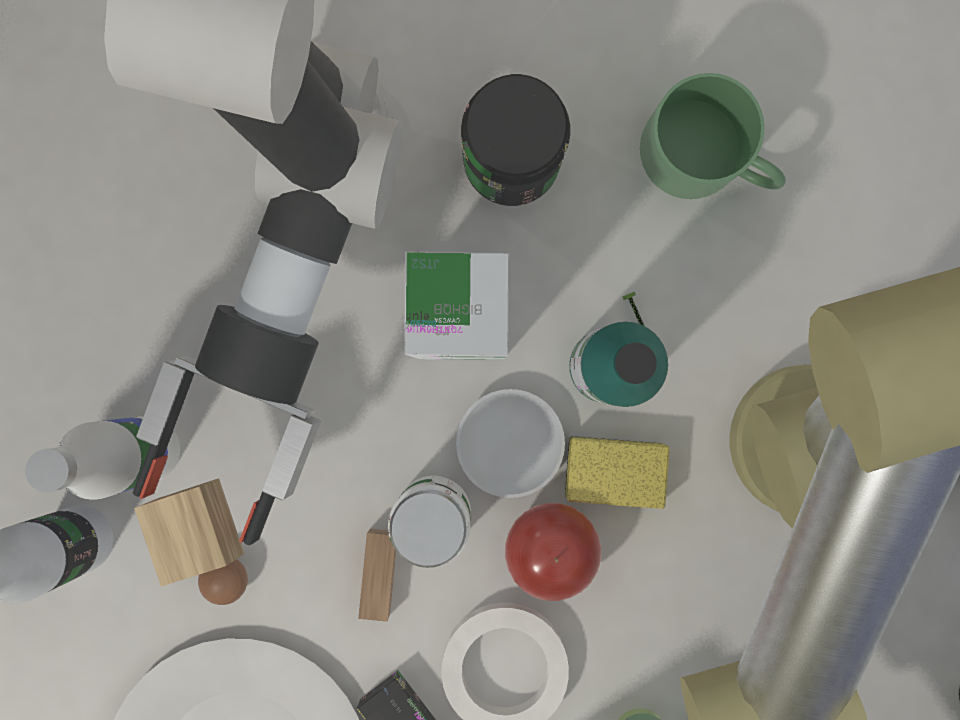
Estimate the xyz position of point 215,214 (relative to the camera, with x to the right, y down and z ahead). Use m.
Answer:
(-0.238, -0.131, 1.005)

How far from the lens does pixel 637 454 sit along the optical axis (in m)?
0.968

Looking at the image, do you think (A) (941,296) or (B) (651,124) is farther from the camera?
(B) (651,124)

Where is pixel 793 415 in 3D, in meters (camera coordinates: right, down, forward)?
(0.243, 0.043, 0.865)

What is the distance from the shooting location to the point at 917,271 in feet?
3.294

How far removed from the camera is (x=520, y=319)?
1004mm

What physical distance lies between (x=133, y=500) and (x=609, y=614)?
1.439 feet

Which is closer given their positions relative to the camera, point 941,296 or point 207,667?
point 941,296

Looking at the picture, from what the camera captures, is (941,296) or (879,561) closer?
(941,296)

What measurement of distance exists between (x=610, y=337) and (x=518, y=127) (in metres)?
0.179

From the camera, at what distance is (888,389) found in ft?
2.037

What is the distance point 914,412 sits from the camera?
62.4cm

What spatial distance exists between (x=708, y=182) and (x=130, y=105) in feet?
1.699

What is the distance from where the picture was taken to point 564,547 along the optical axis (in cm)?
92.5

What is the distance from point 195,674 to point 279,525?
0.149m

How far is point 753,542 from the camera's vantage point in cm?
100.0

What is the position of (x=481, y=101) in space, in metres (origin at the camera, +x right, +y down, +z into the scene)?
(0.001, -0.202, 0.871)

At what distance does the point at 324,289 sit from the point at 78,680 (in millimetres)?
413

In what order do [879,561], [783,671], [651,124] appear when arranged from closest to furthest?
[879,561] → [783,671] → [651,124]

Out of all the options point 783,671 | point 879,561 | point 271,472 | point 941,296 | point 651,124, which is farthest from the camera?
point 651,124

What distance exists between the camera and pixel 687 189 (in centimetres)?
96.1

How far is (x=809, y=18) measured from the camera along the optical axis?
1008 mm

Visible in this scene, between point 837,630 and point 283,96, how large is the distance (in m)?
0.486
